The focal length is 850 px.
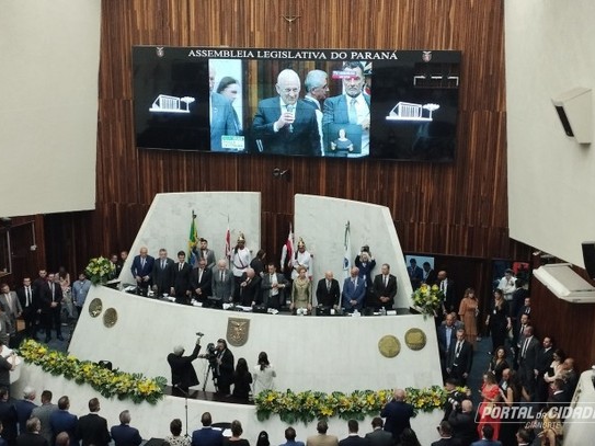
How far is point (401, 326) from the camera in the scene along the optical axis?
14398mm

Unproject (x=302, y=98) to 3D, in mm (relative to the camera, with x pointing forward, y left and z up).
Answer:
(17939, -116, 2638)

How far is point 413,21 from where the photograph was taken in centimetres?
1729

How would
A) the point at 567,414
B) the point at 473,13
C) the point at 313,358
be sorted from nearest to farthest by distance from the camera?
the point at 567,414
the point at 313,358
the point at 473,13

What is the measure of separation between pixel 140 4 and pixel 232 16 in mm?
2174

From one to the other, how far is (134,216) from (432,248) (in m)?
6.96

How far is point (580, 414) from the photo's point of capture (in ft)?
36.1

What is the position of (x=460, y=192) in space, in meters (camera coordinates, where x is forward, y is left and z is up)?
(17.76, -3.41, 0.64)

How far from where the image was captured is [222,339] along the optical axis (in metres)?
14.0

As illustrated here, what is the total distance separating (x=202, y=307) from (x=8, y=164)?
6.10 metres

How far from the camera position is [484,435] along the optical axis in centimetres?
1040

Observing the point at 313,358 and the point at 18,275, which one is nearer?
the point at 313,358

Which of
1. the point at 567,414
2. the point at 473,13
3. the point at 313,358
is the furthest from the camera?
the point at 473,13

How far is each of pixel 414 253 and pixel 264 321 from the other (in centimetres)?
504

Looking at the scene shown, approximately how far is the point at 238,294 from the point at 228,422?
3.81 metres

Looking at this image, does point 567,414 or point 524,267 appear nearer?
point 567,414

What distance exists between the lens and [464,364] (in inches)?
553

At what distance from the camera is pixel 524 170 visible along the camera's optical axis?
1601cm

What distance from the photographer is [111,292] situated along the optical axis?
1574cm

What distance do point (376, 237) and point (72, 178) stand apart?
7449 millimetres

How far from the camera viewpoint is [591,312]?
1333 cm

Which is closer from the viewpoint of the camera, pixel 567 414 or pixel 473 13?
pixel 567 414

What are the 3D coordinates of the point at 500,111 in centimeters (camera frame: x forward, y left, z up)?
(1719, -409, 226)
